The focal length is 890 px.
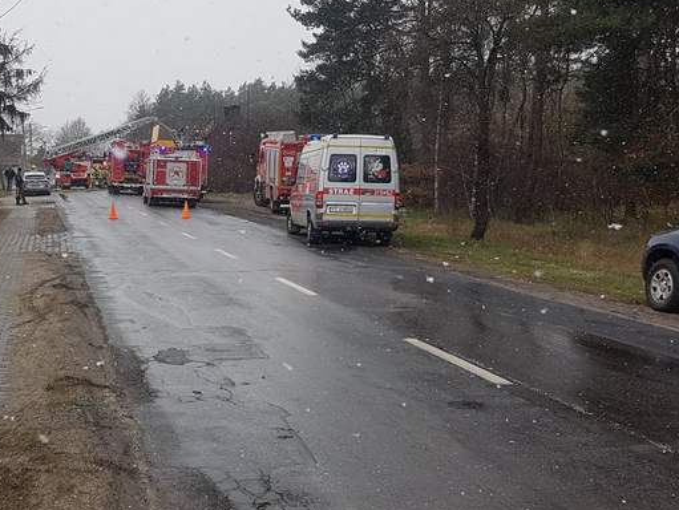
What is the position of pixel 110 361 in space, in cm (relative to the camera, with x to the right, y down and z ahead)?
(-233, 110, 888)

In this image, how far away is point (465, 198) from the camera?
37337 millimetres

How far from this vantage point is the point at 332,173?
22653 millimetres

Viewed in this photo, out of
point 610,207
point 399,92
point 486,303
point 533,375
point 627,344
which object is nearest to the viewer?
point 533,375

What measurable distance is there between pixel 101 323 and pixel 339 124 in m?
36.4

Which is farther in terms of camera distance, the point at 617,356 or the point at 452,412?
the point at 617,356

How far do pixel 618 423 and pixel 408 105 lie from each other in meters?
39.1

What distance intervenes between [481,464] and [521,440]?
69 cm

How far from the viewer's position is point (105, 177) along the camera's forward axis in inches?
2720

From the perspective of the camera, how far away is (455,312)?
41.6 ft

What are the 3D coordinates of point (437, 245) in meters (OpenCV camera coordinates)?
(2.51, -0.27, 23.91)

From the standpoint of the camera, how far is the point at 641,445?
6.60m

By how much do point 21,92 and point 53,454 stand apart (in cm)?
4990

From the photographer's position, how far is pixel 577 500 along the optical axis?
5.45m

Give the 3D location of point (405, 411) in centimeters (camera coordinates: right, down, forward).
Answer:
(52, 126, 735)

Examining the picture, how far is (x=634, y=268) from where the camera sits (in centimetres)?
1920

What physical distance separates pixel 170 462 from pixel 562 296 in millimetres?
10264

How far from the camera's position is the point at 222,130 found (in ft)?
221

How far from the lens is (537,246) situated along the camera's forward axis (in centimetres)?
2413

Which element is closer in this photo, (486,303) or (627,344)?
(627,344)

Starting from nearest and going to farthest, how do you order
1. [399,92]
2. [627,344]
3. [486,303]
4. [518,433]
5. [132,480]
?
[132,480]
[518,433]
[627,344]
[486,303]
[399,92]

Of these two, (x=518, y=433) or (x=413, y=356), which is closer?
(x=518, y=433)

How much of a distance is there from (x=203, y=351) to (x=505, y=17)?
624 inches
